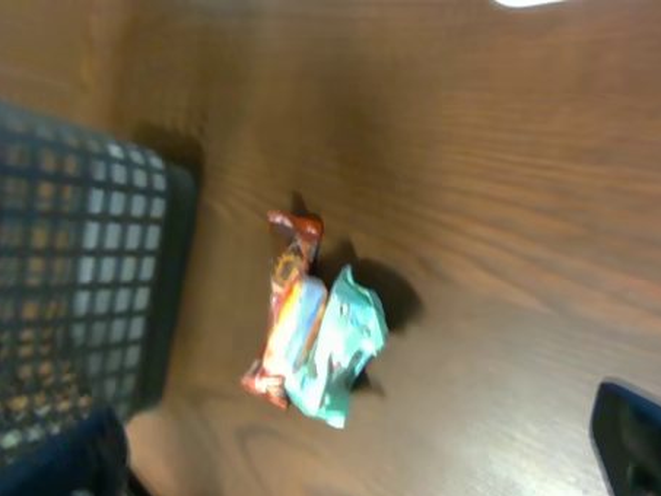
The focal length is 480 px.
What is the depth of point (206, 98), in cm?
55.3
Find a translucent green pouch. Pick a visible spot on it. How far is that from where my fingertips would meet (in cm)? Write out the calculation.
Where the fingertips would meet: at (343, 434), depth: about 9.5 cm
Translucent green pouch: at (353, 328), depth: about 34.2 cm
Ahead = object depth - fingertip depth = 34.2 - 9.5 = 24.7 cm
Right of the fingertips: about 0.7 cm
Down from the fingertips: about 1.4 cm
Total distance = sqrt(ahead^2 + right^2 + down^2) = sqrt(24.7^2 + 0.7^2 + 1.4^2) = 24.7 cm
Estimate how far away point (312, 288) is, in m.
0.361
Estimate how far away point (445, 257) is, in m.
0.334
